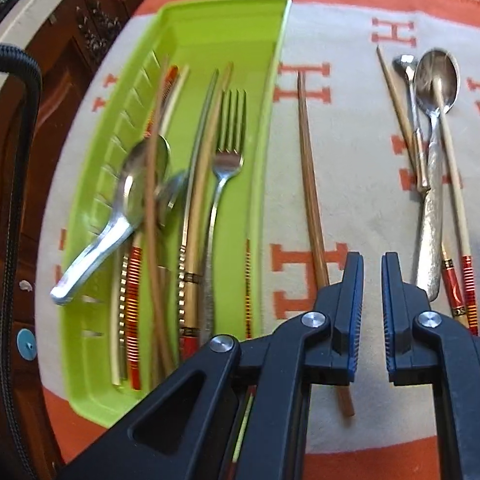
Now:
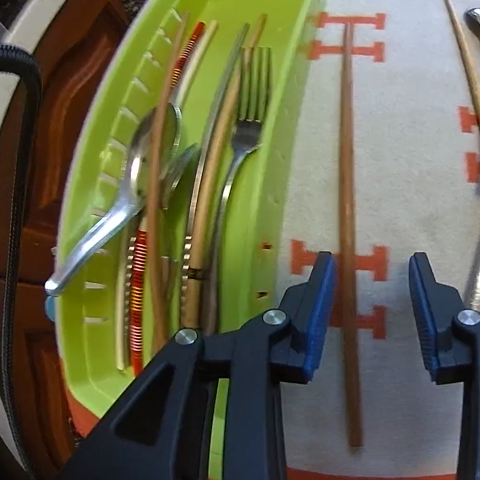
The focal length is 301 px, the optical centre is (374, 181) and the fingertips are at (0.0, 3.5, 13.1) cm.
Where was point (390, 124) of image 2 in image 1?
[339, 150]
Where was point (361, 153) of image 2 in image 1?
[319, 173]
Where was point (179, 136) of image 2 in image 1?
[168, 162]
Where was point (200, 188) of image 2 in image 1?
[191, 205]
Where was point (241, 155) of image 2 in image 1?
[223, 178]
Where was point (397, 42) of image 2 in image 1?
[340, 86]
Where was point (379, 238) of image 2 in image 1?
[339, 237]
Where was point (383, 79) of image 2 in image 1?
[331, 116]
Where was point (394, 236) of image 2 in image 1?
[351, 235]
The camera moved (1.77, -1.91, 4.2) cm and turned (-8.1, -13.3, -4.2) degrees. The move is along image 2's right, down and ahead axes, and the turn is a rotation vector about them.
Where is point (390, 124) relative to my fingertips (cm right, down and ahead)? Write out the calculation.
Same point in image 1: (339, 150)
Lens distortion: small
With the camera's turn undone = (339, 150) rotated by (8.1, 13.3, 4.2) degrees = (413, 106)
Disparity in x = 413 − 390 = 23 px
Pixels from centre = 413 − 374 = 39 px
Depth = (focal length × move right − pixels from centre × move ahead) ÷ disparity = (301 × 1.77 − 39 × 4.2) ÷ 23 = (532.77 − 163.8) ÷ 23 = 368.97 ÷ 23 = 16.0 cm
Right of the camera = (x − centre x) × depth ÷ focal length = (390 − 374) × 16.0 ÷ 301 = 0.9 cm
Down from the camera = (y − centre y) × depth ÷ focal length = (124 − 181) × 16.0 ÷ 301 = -3.0 cm
Offset = (right, down, depth) − fingertips = (0.9, -3.0, 16.0) − (0.0, 3.5, 13.1) = (0.9, -6.5, 2.9) cm
Between the fingers? no
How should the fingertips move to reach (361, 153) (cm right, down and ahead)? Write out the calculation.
Same point in image 1: (319, 173)
Lens distortion: small
With the camera's turn undone = (319, 173) rotated by (8.1, 13.3, 4.2) degrees = (392, 129)
Disparity in x = 392 − 361 = 31 px
Pixels from centre = 392 − 374 = 18 px
Depth = (focal length × move right − pixels from centre × move ahead) ÷ disparity = (301 × 1.77 − 18 × 4.2) ÷ 31 = (532.77 − 75.6) ÷ 31 = 457.17 ÷ 31 = 14.7 cm
Right of the camera = (x − centre x) × depth ÷ focal length = (361 − 374) × 14.7 ÷ 301 = -0.6 cm
Down from the camera = (y − centre y) × depth ÷ focal length = (153 − 181) × 14.7 ÷ 301 = -1.4 cm
Offset = (right, down, depth) − fingertips = (-0.6, -1.4, 14.7) − (0.0, 3.5, 13.1) = (-0.6, -4.9, 1.6) cm
Between the fingers? no
